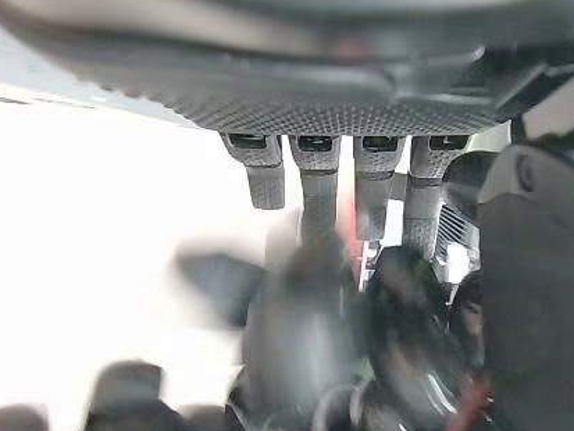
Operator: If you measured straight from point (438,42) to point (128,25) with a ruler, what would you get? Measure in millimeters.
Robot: roughly 32 mm
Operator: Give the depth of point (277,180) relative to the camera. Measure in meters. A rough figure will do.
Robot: roughly 0.14 m
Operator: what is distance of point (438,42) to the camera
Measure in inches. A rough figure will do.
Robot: roughly 2 in
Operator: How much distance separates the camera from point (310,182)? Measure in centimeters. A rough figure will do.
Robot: roughly 14 cm
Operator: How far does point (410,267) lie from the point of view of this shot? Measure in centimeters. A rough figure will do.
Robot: roughly 10 cm
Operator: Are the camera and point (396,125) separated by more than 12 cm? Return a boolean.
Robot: false
